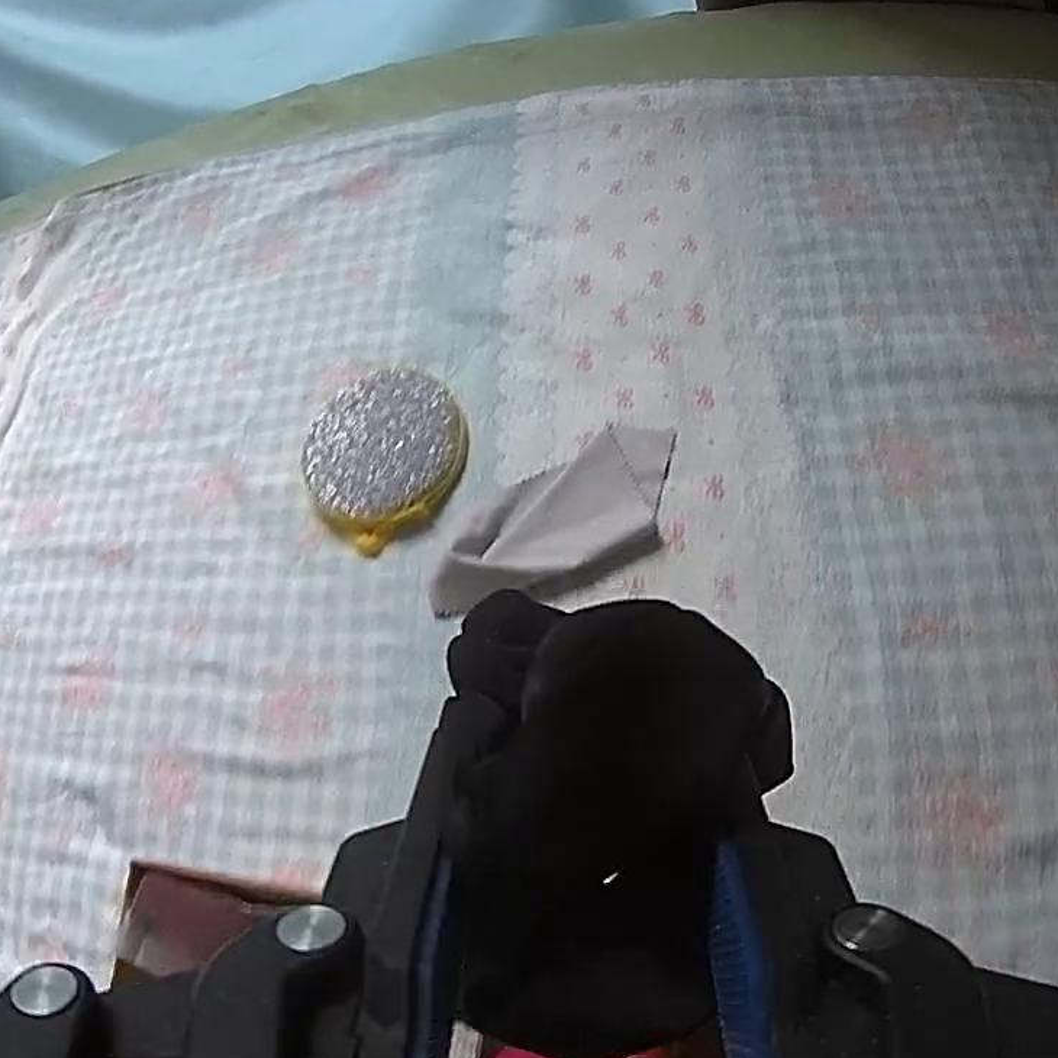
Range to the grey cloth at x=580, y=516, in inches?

The grey cloth at x=580, y=516 sits about 19.1 in away.

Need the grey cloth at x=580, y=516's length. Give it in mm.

I'd say 151 mm.

